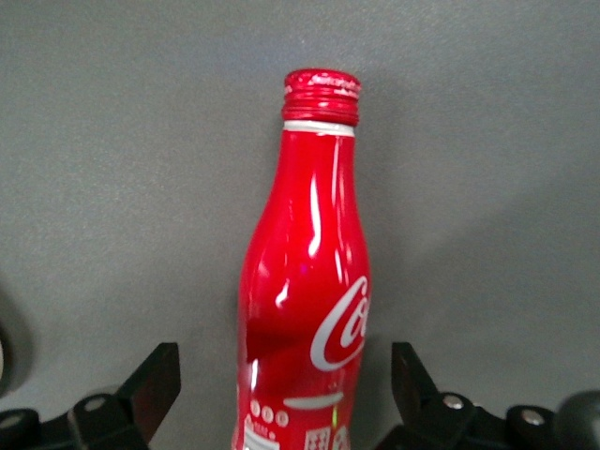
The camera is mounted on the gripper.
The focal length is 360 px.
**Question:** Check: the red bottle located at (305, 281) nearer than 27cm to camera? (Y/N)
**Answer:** Y.

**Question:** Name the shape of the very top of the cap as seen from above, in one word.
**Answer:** Round

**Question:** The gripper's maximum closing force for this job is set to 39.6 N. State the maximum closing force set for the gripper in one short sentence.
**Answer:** The maximum closing force is 39.6 N.

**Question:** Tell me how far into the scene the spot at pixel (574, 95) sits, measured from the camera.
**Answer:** 15.5cm.

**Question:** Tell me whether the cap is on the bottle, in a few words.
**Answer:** Yes, it is on.

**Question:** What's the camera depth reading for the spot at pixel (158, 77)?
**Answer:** 15.7cm.

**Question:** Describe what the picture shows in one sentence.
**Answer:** A red Coca-Cola bottle with a red cap is in front of a plain grey surface, between the two black jaws of a gripper.

